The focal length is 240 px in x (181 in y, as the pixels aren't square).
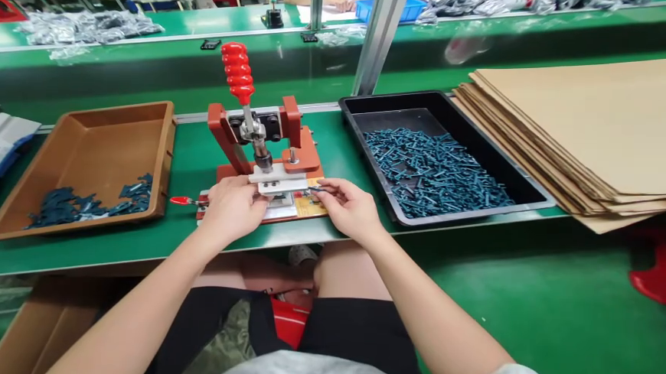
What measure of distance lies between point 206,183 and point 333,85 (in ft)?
3.054

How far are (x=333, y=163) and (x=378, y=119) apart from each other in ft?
0.600

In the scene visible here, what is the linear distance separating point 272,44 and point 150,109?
0.825 m

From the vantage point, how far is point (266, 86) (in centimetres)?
135.7

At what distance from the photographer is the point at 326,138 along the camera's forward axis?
546mm

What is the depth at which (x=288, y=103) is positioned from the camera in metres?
0.275

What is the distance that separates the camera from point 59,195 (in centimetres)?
38.5

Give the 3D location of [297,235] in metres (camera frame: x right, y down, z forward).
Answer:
(-0.062, 0.107, 0.425)

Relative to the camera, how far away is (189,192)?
0.452m

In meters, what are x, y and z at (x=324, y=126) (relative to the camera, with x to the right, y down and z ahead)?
(-0.018, -0.189, 0.540)

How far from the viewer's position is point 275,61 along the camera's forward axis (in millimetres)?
1122

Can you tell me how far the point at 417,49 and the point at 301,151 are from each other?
1504mm

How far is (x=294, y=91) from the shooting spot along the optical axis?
1.264 metres

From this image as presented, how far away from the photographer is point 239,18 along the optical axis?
107.63 inches

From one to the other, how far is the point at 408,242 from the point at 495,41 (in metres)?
1.707

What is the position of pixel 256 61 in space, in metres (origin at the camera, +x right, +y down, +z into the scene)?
(-0.420, -0.933, 1.160)

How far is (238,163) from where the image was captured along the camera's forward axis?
0.349 metres
